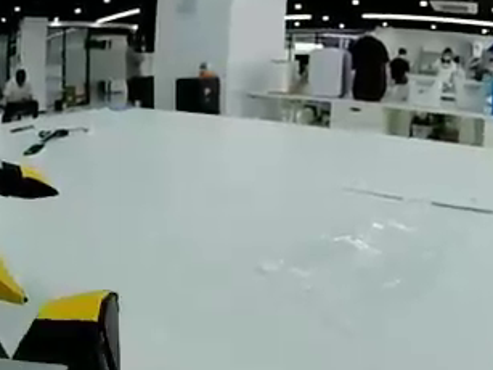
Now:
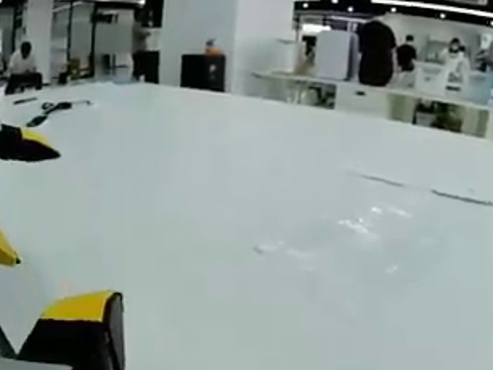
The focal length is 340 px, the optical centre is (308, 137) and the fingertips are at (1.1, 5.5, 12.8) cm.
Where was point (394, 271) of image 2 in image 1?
[396, 284]
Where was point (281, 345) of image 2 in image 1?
[285, 361]
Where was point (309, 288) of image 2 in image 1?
[309, 304]
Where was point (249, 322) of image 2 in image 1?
[252, 340]
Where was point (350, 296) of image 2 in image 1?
[354, 311]
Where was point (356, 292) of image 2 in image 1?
[359, 307]
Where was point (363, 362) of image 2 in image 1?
out of view
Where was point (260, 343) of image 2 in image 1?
[264, 360]
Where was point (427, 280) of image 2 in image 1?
[430, 291]
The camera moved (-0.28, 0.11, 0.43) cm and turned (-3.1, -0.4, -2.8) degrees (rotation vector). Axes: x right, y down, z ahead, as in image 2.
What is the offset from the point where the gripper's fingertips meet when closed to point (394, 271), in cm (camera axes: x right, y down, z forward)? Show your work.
Match in image 1: (396, 284)
Lens distortion: too large to triangulate
Estimated depth ≈ 34.0 cm
Right of the camera ≈ 9.3 cm
Down from the camera ≈ 14.4 cm
From the fingertips = (right, down, depth) - fingertips = (9.3, 14.4, 34.0) - (1.1, 5.5, 12.8) = (8.2, 8.9, 21.2) cm
Between the fingers? no
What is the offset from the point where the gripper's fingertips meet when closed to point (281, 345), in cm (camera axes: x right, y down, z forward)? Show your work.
Match in image 1: (285, 361)
Lens distortion: too large to triangulate
Estimated depth ≈ 22.9 cm
Right of the camera ≈ -2.1 cm
Down from the camera ≈ 16.1 cm
From the fingertips = (right, down, depth) - fingertips = (-2.1, 16.1, 22.9) - (1.1, 5.5, 12.8) = (-3.2, 10.6, 10.1) cm
Between the fingers? no
